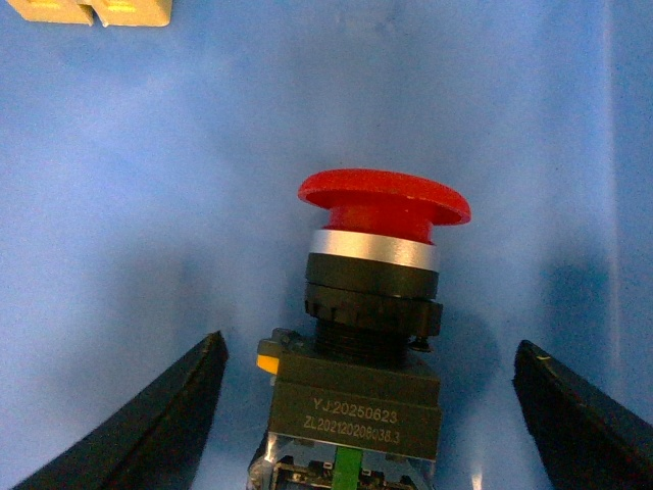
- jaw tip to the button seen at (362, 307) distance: 27 mm.
